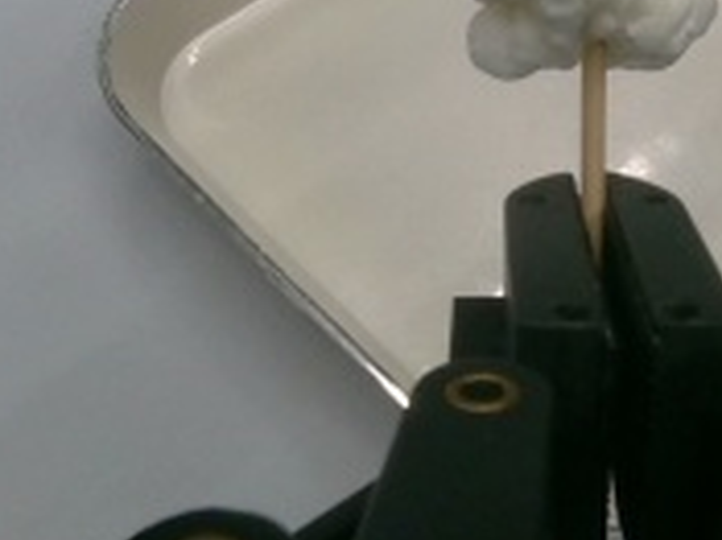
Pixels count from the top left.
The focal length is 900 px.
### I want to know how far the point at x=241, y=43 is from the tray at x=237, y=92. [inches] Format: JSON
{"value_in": 0.5}

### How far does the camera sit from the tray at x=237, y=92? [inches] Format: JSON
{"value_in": 7.8}

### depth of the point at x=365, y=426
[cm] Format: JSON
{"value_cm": 16.6}

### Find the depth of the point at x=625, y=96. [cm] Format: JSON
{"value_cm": 19.6}

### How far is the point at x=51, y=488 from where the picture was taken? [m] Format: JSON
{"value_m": 0.163}

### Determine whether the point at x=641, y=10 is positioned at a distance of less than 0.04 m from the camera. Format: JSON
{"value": false}

